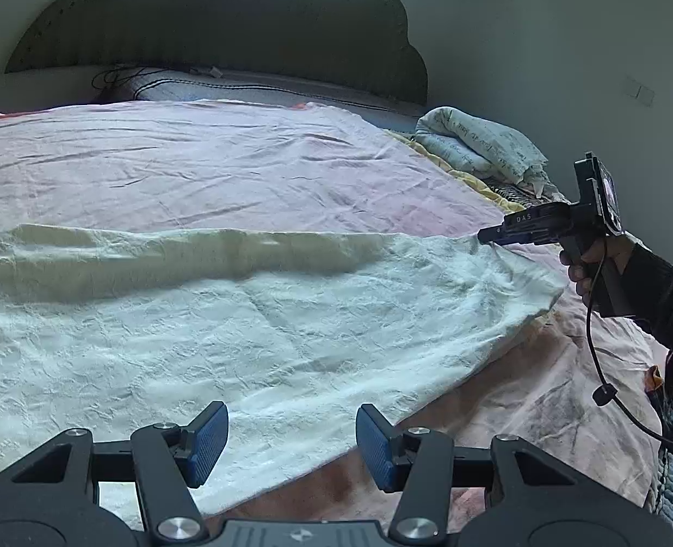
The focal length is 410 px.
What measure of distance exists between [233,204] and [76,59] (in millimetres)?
1127

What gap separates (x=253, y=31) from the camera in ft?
4.515

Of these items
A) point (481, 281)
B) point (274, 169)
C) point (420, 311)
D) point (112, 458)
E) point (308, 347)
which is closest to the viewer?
point (112, 458)

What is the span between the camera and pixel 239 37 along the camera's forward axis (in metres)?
1.353

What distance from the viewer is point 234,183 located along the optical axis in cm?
46.8

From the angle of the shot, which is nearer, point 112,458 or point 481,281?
point 112,458

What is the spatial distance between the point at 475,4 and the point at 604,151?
1.129m

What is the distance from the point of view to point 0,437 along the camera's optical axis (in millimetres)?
140

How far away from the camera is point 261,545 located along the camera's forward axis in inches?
2.09

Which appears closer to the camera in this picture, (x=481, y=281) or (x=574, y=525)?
(x=574, y=525)

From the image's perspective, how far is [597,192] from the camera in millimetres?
368

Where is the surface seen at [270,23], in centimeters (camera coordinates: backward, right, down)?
(-140.2, -23.7, -101.5)

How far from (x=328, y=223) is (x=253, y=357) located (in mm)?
232

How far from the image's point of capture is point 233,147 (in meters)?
0.572

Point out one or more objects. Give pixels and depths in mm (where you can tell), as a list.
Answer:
- pink bedsheet [174, 168]: 456 mm
- dark padded headboard [218, 11]: 1228 mm
- cable [631, 413]

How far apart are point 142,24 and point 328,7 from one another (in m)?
0.815

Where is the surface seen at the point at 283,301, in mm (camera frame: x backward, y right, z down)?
(-310, -40, 22)

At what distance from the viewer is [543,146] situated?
1884 millimetres
